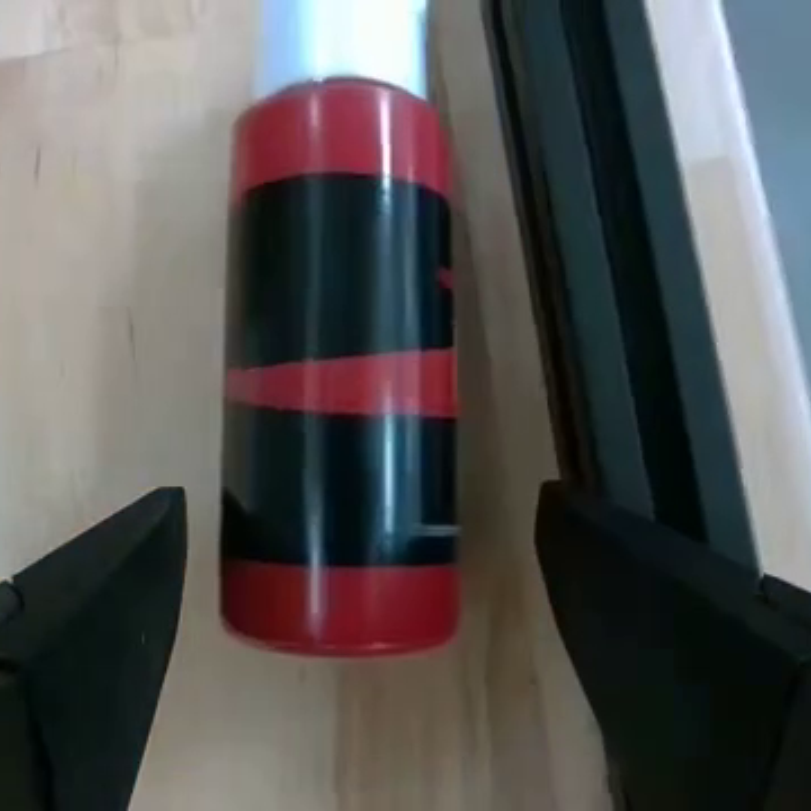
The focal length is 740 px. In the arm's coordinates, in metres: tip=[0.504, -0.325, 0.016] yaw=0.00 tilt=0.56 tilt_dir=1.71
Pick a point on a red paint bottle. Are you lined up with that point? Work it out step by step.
Red paint bottle: at (341, 386)
Going straight down, the gripper lands at: (379, 530)
Offset right in the picture ≈ -0.004 m
Offset up in the picture ≈ 0.018 m
Picture right, in the arm's axes = (cos(yaw), sin(yaw)) = (cos(0.00), sin(0.00)) = (1.000, 0.000)
Picture up, in the arm's axes = (-sin(yaw), cos(yaw)) = (0.000, 1.000)
Move = offset right × picture right + offset up × picture up = -0.004 × (1.000, 0.000) + 0.018 × (0.000, 1.000) = (-0.004, 0.018) m
Target = tip + move = (0.504, -0.325) + (-0.004, 0.018) = (0.500, -0.307) m
Distance to move = √((-0.004)² + 0.018²) = 0.018 m
Lined up (within 0.02 m)? 0.018 < 0.02, so yes
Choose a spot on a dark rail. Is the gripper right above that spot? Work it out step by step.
Dark rail: at (609, 269)
Going straight down, the gripper lands at: (379, 530)
Offset right in the picture ≈ 0.034 m
Offset up in the picture ≈ 0.037 m
Picture right, in the arm's axes = (cos(yaw), sin(yaw)) = (cos(0.00), sin(0.00)) = (1.000, 0.000)
Picture up, in the arm's axes = (-sin(yaw), cos(yaw)) = (0.000, 1.000)
Move = offset right × picture right + offset up × picture up = 0.034 × (1.000, 0.000) + 0.037 × (0.000, 1.000) = (0.034, 0.037) m
Target = tip + move = (0.504, -0.325) + (0.034, 0.037) = (0.538, -0.288) m
Distance to move = √(0.034² + 0.037²) = 0.050 m
Lined up (within 0.02 m)? 0.050 ≥ 0.02, so no
